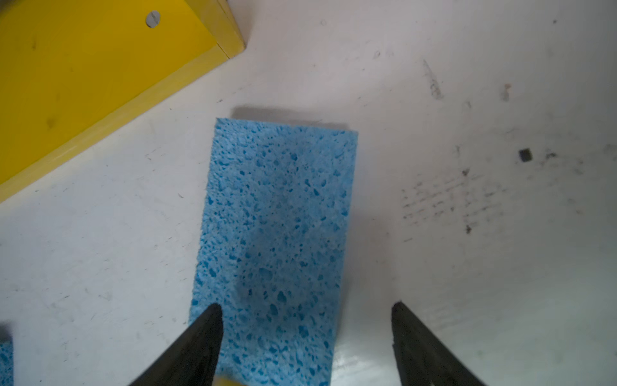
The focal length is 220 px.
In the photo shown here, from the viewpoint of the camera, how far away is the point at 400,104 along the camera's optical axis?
11.2 cm

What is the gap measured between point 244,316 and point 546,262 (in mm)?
139

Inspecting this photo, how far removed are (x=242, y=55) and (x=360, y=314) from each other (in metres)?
0.150

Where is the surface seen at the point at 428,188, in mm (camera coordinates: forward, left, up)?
(108, -60, 0)

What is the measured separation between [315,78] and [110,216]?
0.149 metres

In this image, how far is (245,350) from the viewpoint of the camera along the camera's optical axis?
0.098m

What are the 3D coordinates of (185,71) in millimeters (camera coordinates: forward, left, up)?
(124, 70, 63)

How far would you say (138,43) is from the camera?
0.127 metres

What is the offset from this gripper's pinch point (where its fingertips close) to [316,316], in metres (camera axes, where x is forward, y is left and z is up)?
(0.002, -0.005, -0.002)

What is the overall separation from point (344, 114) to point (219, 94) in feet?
0.247

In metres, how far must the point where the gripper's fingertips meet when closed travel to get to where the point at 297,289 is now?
0.009

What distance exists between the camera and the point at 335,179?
10.0 centimetres

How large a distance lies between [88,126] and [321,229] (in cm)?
15.1

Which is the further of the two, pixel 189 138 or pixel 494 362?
pixel 189 138

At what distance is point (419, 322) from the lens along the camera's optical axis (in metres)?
0.080

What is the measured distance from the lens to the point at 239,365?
98mm

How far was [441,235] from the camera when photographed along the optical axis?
4.19 inches

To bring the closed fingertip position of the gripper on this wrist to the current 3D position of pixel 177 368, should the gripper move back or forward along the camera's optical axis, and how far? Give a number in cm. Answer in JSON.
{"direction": "back", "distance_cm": 3.1}

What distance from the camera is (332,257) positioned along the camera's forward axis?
0.098 metres

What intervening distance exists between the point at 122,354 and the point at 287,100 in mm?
172

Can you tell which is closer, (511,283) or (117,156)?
(511,283)

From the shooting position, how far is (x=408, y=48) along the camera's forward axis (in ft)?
0.371

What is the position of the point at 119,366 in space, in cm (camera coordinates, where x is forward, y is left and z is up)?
(13.0, 11.4, -10.0)

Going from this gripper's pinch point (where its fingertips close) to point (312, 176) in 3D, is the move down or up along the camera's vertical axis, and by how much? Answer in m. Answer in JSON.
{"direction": "up", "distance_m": 0.056}
